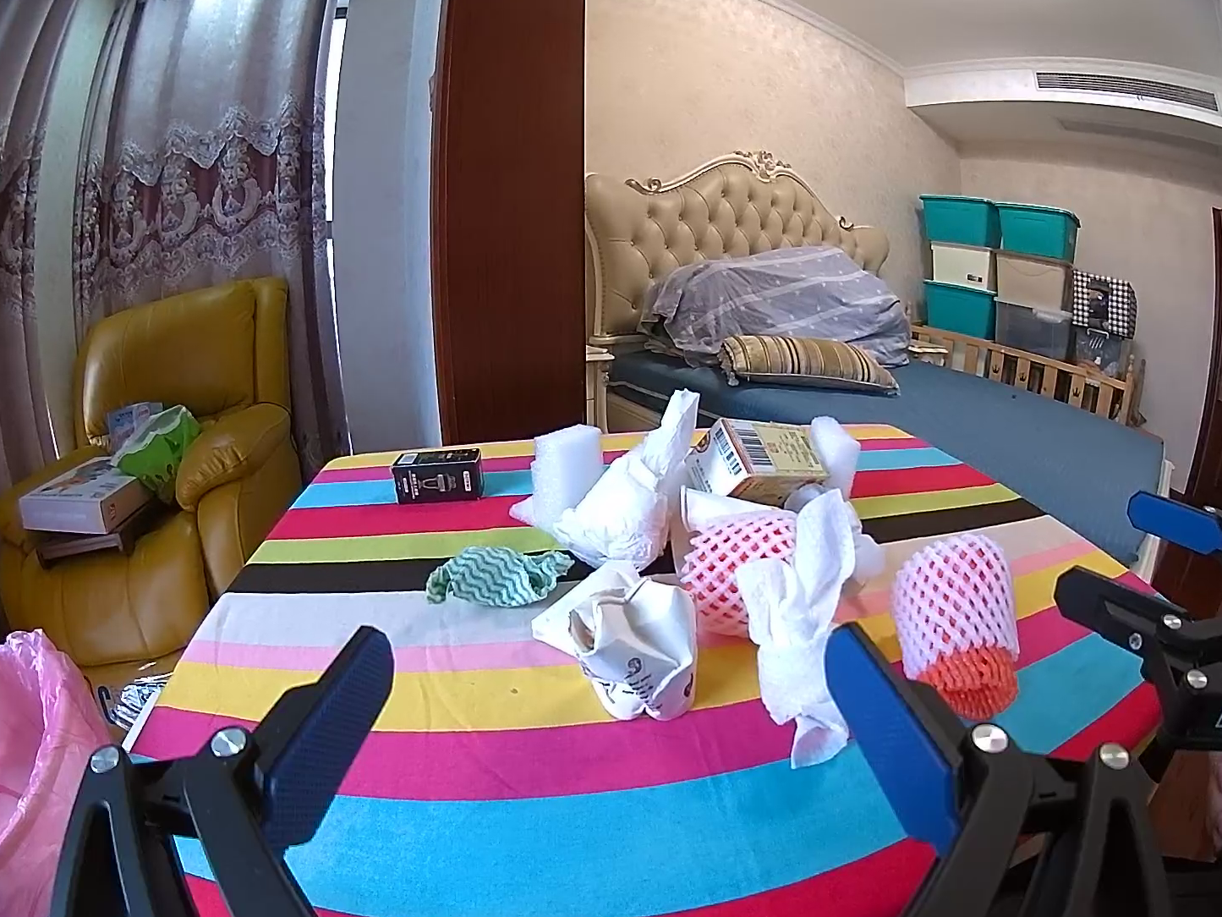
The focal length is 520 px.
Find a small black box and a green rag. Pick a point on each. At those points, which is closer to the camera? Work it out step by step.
Small black box: pixel (437, 476), depth ≈ 46.1 cm
Green rag: pixel (492, 575), depth ≈ 31.3 cm
Compare the depths: 31.3 < 46.1
Closer: green rag
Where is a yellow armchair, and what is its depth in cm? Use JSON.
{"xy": [239, 453], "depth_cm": 87.5}
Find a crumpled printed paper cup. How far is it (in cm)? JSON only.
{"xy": [636, 648], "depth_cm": 21.7}
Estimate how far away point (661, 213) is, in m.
2.01
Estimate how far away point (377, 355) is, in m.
1.53
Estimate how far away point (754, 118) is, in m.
2.15
